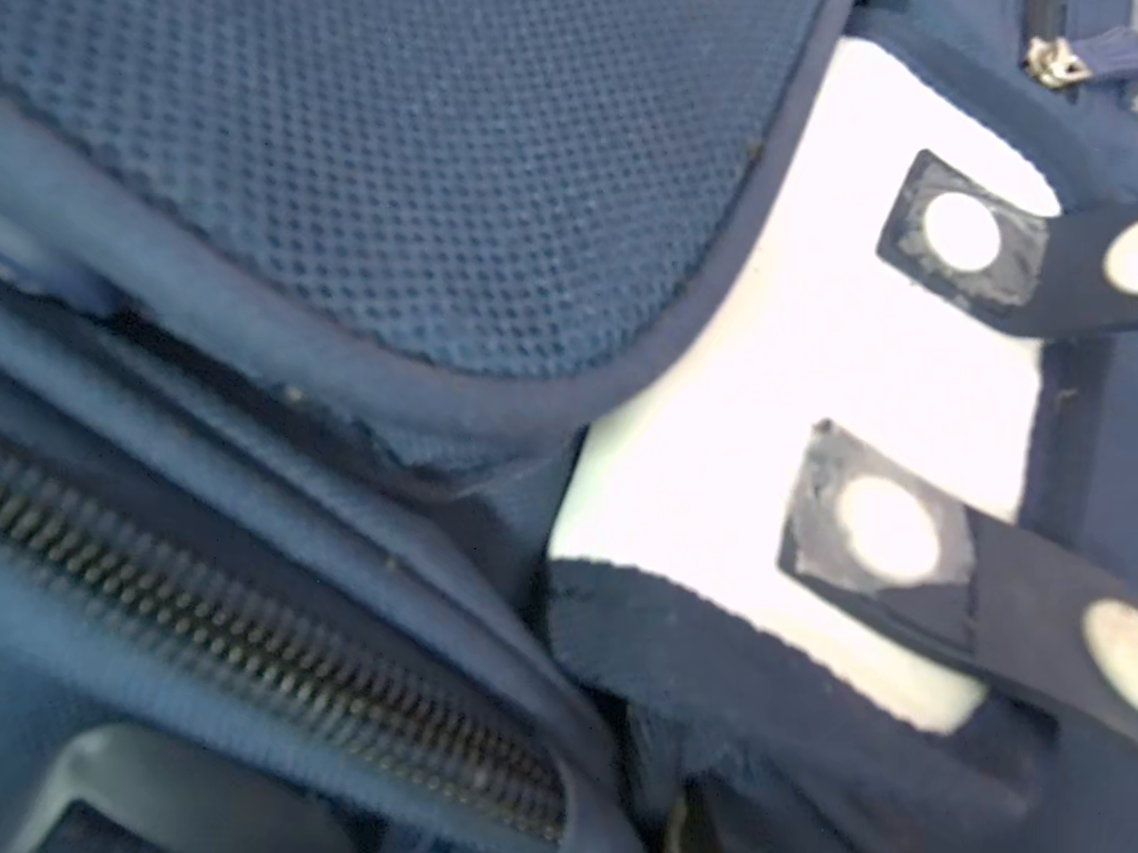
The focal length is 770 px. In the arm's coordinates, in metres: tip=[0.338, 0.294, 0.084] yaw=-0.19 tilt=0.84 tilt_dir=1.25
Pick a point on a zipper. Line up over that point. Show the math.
Zipper: at (133, 558)
Spot straight below the gripper: (617, 781)
Error right in the image ≈ -0.046 m
Error up in the image ≈ 0.021 m
Image right, in the arm's axes = (cos(yaw), sin(yaw)) = (cos(-0.19), sin(-0.19)) = (0.982, -0.189)
Image up, in the arm's axes = (-sin(yaw), cos(yaw)) = (0.189, 0.982)
Move = error right × image right + error up × image up = -0.046 × (0.982, -0.189) + 0.021 × (0.189, 0.982) = (-0.041, 0.029) m
Goal = tip + move = (0.338, 0.294) + (-0.041, 0.029) = (0.297, 0.323) m
Distance to move = √((-0.041)² + 0.029²) = 0.050 m
Lined up before moving (within 0.02 m)? 0.050 ≥ 0.02, so no
